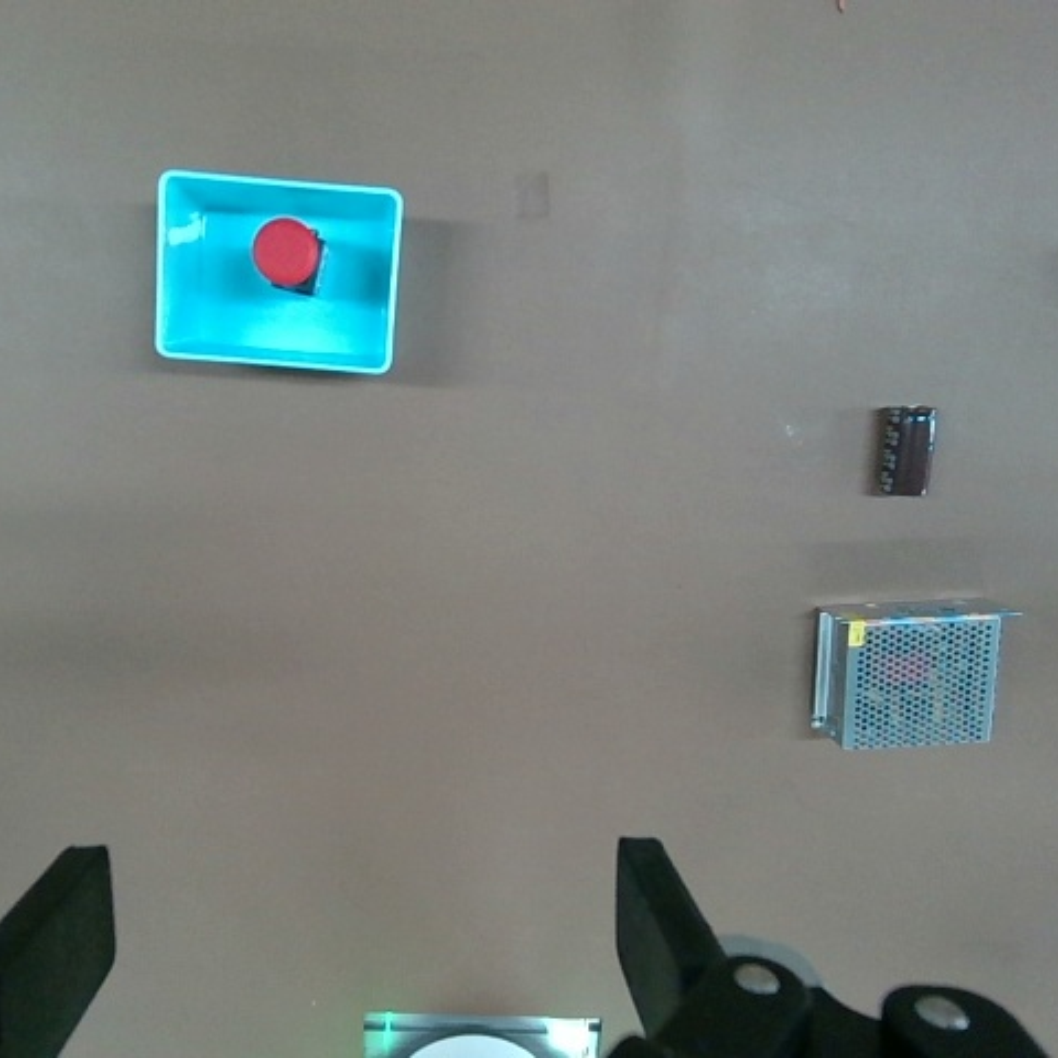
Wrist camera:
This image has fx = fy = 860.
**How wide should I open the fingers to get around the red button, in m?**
0.038

